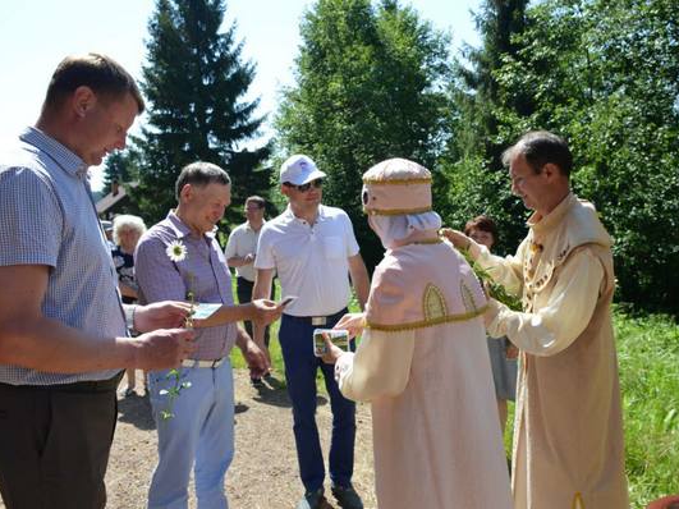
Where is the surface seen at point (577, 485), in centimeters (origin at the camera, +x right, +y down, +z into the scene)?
(127, 123, 315)

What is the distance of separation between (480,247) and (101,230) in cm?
264

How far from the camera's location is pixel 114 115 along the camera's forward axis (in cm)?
209

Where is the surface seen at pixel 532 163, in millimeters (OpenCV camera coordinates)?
(1031, -488, 3162)

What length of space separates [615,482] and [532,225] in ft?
4.75

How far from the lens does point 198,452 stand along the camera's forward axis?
3.40 meters

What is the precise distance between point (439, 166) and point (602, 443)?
101 feet

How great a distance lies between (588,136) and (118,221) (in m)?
10.6

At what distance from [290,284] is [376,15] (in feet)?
111

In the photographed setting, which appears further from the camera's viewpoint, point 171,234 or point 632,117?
point 632,117

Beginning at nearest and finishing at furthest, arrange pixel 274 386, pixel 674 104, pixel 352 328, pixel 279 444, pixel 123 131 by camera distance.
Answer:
pixel 123 131 < pixel 352 328 < pixel 279 444 < pixel 274 386 < pixel 674 104

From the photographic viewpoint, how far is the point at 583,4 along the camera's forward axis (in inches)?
630

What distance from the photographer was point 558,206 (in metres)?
3.23

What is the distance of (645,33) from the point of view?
501 inches

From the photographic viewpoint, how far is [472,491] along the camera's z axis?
101 inches

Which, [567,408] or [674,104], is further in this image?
[674,104]

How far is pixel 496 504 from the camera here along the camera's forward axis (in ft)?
8.42

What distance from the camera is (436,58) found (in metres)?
35.7

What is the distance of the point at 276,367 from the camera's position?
27.0ft

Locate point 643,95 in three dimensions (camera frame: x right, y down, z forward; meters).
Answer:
(6.37, -3.33, 12.40)

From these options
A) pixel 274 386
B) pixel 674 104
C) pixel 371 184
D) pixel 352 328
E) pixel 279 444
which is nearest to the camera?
pixel 371 184

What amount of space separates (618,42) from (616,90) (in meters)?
1.03

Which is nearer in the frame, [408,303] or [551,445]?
[408,303]
